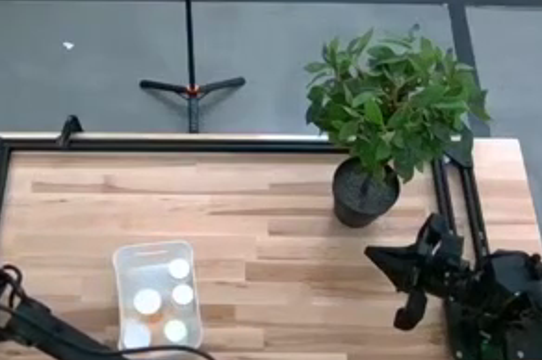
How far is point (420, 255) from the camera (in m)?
0.883
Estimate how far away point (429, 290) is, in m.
0.875
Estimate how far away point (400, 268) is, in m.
0.874
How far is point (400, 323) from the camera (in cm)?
85.6
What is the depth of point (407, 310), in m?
0.825
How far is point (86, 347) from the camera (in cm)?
69.7
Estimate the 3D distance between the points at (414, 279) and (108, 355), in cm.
46.2
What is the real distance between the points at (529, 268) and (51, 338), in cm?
62.5
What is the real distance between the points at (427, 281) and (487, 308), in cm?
9.3
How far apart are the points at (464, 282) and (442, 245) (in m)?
0.074
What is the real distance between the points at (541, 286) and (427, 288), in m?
0.160
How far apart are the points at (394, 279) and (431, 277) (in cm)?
6.2
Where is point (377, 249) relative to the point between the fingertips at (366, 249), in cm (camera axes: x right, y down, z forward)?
1.5, 0.0, -0.8
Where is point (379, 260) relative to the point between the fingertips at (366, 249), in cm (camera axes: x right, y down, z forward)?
1.7, 1.7, -1.1
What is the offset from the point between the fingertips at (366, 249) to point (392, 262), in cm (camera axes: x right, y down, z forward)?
3.3, 1.9, -2.3
